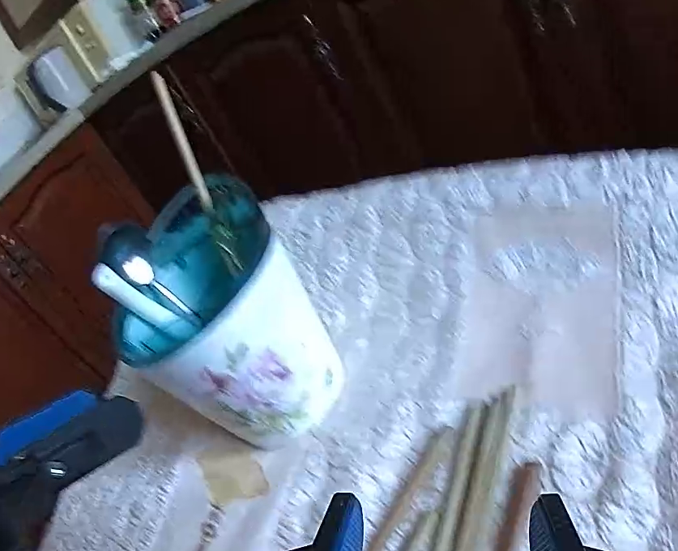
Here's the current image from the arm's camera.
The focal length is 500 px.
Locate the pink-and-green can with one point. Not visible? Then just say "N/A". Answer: N/A
is there a white floral cup here Answer: yes
